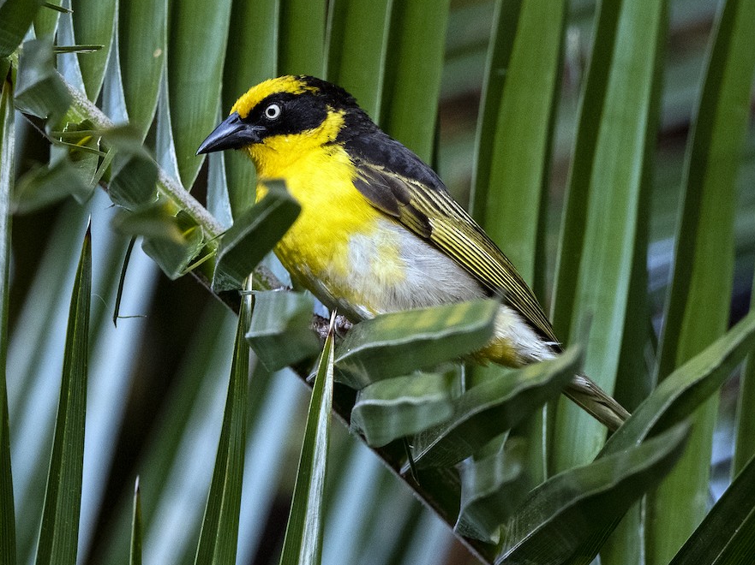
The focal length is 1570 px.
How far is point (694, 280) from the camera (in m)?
0.34
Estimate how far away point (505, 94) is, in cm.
35.8
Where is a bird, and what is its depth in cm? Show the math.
Location: (383, 223)
Endpoints: (237, 100), (620, 423)
Size in the image = √((620 - 237)² + (423 - 100)²) = 501 px
Actual size ≈ 13.8 cm
Distance = focal length · actual size / size in the image = 1570 · 13.8 / 501 = 43.2 cm
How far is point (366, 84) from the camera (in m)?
0.36
